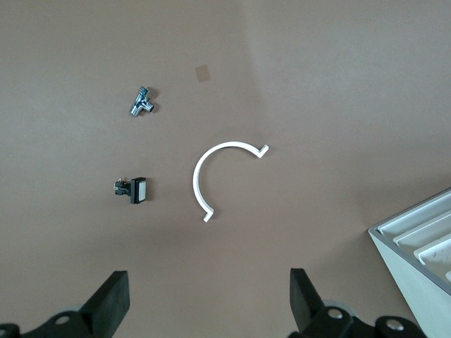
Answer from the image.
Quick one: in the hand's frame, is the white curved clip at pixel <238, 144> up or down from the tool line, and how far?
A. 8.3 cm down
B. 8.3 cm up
B. 8.3 cm up
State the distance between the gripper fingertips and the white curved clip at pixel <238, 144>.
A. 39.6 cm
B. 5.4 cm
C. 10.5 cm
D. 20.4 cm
A. 39.6 cm
